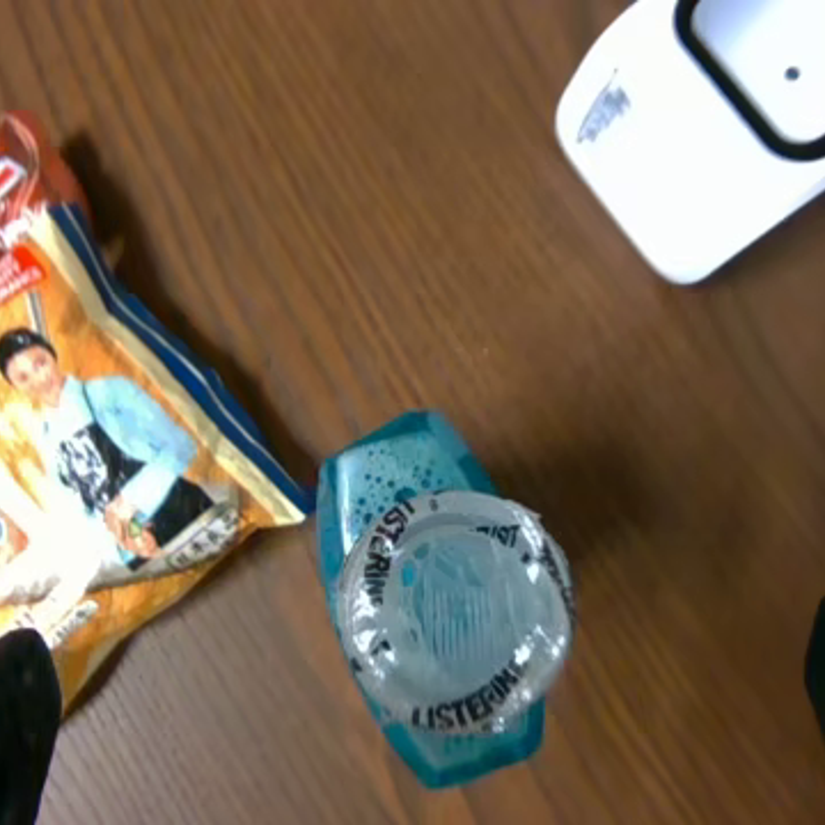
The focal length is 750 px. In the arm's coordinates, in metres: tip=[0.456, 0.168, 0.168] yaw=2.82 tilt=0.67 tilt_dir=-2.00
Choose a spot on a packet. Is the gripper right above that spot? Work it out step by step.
Packet: at (42, 477)
Where the gripper would land: (370, 621)
Error right in the image ≈ -0.101 m
Error up in the image ≈ 0.043 m
Image right, in the arm's axes = (cos(yaw), sin(yaw)) = (cos(2.82), sin(2.82)) = (-0.949, 0.316)
Image up, in the arm's axes = (-sin(yaw), cos(yaw)) = (-0.316, -0.949)
Move = error right × image right + error up × image up = -0.101 × (-0.949, 0.316) + 0.043 × (-0.316, -0.949) = (0.082, -0.073) m
Target = tip + move = (0.456, 0.168) + (0.082, -0.073) = (0.538, 0.095) m
Length of the move = √(0.082² + (-0.073)²) = 0.110 m
Lined up (within 0.02 m)? 0.110 ≥ 0.02, so no
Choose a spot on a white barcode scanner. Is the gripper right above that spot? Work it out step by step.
White barcode scanner: at (734, 99)
Where the gripper would land: (370, 621)
Error right in the image ≈ 0.110 m
Error up in the image ≈ 0.161 m
Image right, in the arm's axes = (cos(yaw), sin(yaw)) = (cos(2.82), sin(2.82)) = (-0.949, 0.316)
Image up, in the arm's axes = (-sin(yaw), cos(yaw)) = (-0.316, -0.949)
Move = error right × image right + error up × image up = 0.110 × (-0.949, 0.316) + 0.161 × (-0.316, -0.949) = (-0.155, -0.118) m
Target = tip + move = (0.456, 0.168) + (-0.155, -0.118) = (0.301, 0.050) m
Length of the move = √((-0.155)² + (-0.118)²) = 0.195 m
Lined up (within 0.02 m)? 0.195 ≥ 0.02, so no
